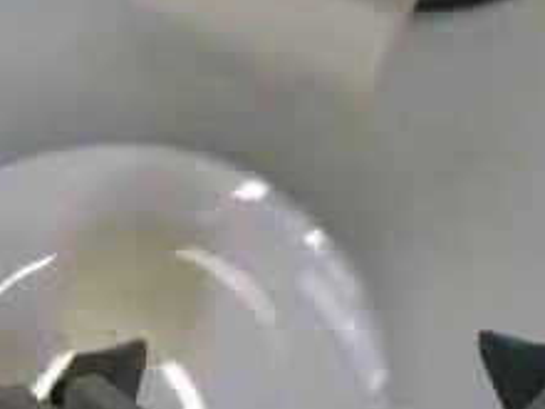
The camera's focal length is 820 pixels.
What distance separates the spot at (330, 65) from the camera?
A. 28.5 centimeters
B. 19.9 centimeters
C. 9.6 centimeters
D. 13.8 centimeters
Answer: A
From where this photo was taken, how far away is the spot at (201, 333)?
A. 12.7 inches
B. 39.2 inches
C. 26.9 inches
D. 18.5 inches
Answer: D
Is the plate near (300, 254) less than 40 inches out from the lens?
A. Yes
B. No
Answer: A
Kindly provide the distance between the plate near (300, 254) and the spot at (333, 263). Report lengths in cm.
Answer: 1.9 centimeters
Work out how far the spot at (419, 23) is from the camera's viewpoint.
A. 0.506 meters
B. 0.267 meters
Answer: A
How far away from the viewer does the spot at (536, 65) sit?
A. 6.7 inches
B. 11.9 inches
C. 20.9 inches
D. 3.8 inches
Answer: C
